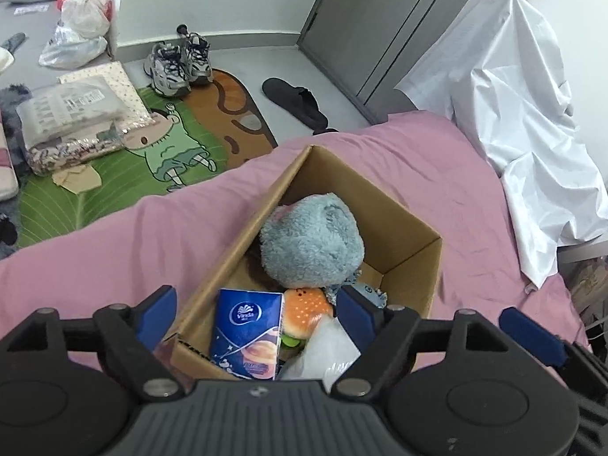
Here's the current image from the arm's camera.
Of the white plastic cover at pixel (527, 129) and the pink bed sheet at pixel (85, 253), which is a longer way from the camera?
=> Farther: the white plastic cover
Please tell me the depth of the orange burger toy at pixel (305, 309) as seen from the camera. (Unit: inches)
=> I'd say 10.5 in.
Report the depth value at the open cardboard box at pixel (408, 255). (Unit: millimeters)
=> 302 mm, roughly.
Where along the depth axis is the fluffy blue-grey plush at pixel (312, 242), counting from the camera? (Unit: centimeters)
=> Somewhere near 24.7 cm.
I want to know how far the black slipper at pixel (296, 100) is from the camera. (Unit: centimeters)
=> Its depth is about 114.5 cm.
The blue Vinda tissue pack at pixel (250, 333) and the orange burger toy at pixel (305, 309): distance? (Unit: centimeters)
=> Straight line: 5.5 cm.
